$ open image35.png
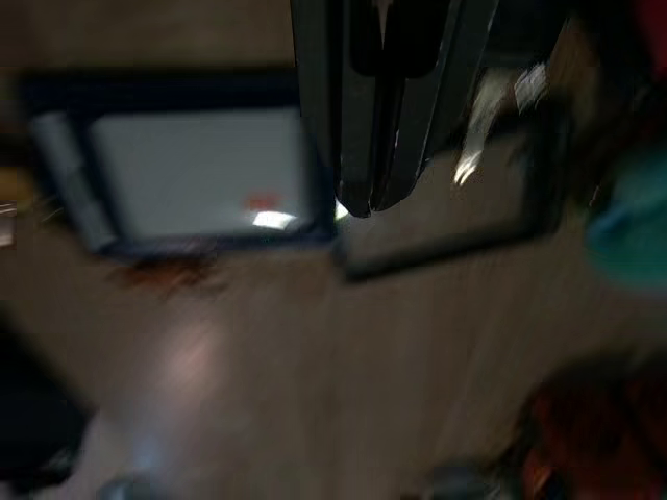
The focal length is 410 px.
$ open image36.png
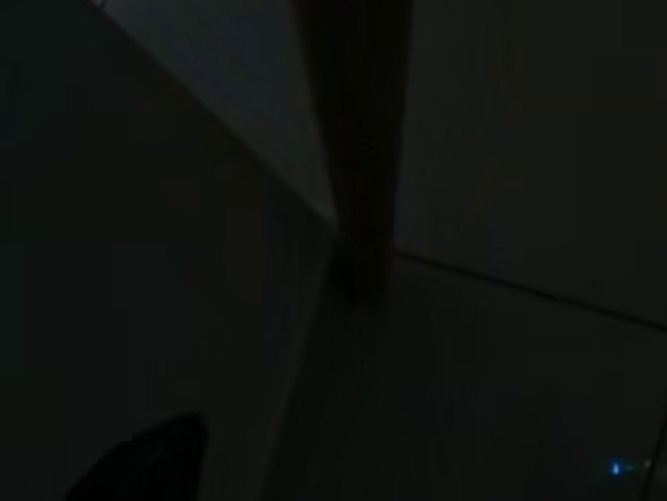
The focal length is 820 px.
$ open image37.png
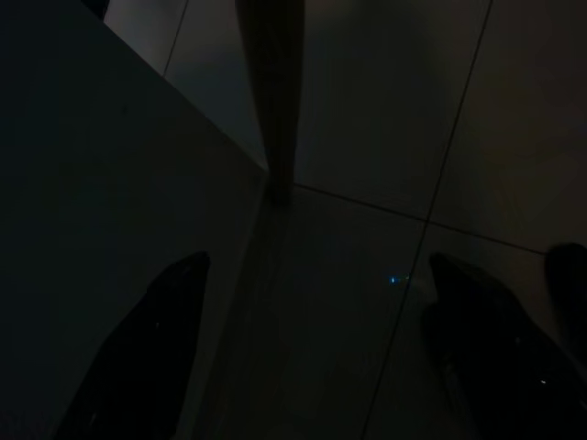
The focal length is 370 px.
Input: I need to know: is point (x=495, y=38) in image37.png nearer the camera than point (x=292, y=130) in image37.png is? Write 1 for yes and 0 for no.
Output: 0
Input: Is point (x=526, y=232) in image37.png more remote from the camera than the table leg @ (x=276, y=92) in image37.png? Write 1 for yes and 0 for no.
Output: 1
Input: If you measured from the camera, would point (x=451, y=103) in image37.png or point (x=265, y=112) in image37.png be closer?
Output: point (x=265, y=112) in image37.png
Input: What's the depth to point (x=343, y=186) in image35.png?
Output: approx. 3.6 inches
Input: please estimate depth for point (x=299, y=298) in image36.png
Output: approx. 24.9 inches
